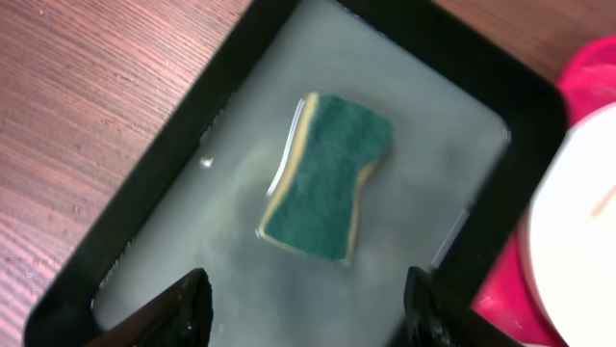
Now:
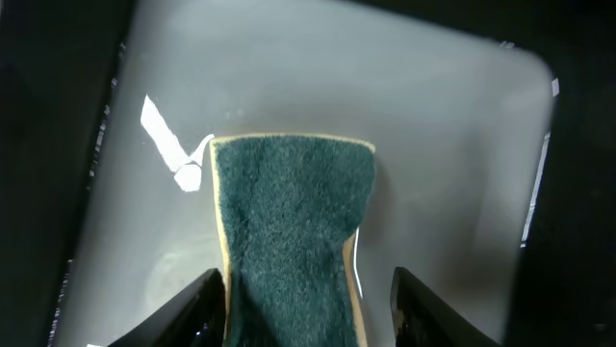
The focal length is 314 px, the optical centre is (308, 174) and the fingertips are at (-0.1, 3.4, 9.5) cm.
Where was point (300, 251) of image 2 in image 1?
[341, 161]
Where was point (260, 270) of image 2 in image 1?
[317, 162]
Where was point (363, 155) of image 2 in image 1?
[392, 125]
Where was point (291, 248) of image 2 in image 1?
[337, 157]
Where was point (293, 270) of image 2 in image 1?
[334, 168]
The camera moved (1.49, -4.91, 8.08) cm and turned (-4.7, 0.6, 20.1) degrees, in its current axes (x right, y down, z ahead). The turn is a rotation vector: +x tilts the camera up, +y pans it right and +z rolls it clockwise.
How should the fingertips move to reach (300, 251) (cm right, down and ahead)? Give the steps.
In image 1: (341, 161)
Lens distortion: small
With the camera's turn undone = (341, 161) rotated by (4.7, -0.6, -20.1) degrees = (327, 126)
Parallax in y = 126 - 251 = -125 px
Pixels from centre = 126 - 174 = -48 px
Depth = (focal length · move down - pixels from centre · move ahead) / parallax = (314 · (-4.91) - (-48) · 8.08) / (-125) = (-1541.74 - (-387.84)) / (-125) = -1153.9 / (-125) = 9.2 cm
Right of the camera = (x - centre x) · depth / focal length = (300 - 308) · 9.2 / 314 = -0.2 cm
Down from the camera = (y - centre y) · depth / focal length = (251 - 174) · 9.2 / 314 = 2.3 cm
From the fingertips = (right, down, depth) - fingertips = (-0.2, 2.3, 9.2) - (-0.1, 3.4, 9.5) = (-0.1, -1.1, -0.3) cm
Between the fingers? maybe
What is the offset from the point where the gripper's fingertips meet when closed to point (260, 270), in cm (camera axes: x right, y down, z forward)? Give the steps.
In image 1: (317, 162)
Lens distortion: small
With the camera's turn undone = (317, 162) rotated by (4.7, -0.6, -20.1) degrees = (305, 135)
Parallax in y = 135 - 270 = -135 px
Pixels from centre = 135 - 174 = -39 px
Depth = (focal length · move down - pixels from centre · move ahead) / parallax = (314 · (-4.91) - (-39) · 8.08) / (-135) = (-1541.74 - (-315.12)) / (-135) = -1226.62 / (-135) = 9.1 cm
Right of the camera = (x - centre x) · depth / focal length = (260 - 308) · 9.1 / 314 = -1.4 cm
Down from the camera = (y - centre y) · depth / focal length = (270 - 174) · 9.1 / 314 = 2.8 cm
From the fingertips = (right, down, depth) - fingertips = (-1.4, 2.8, 9.1) - (-0.1, 3.4, 9.5) = (-1.3, -0.6, -0.4) cm
Between the fingers? yes
